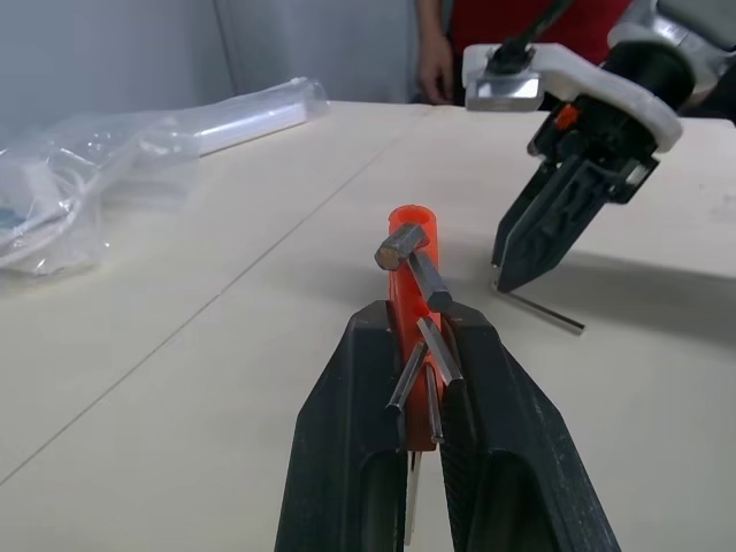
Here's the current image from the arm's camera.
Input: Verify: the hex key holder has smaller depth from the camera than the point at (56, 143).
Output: yes
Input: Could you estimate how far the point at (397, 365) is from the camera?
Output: 0.072 m
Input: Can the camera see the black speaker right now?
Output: no
